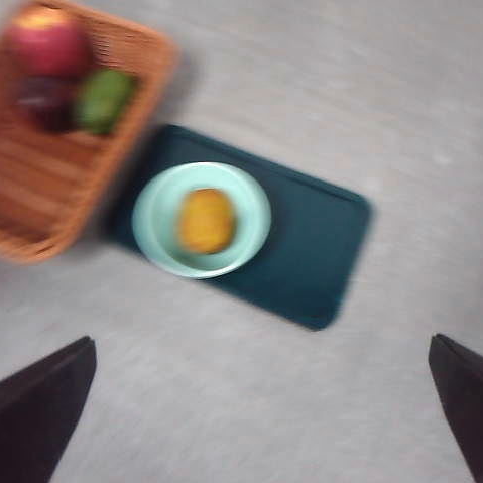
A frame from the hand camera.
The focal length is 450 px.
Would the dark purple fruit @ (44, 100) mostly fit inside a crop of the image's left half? yes
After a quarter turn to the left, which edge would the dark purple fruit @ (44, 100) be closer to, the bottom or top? bottom
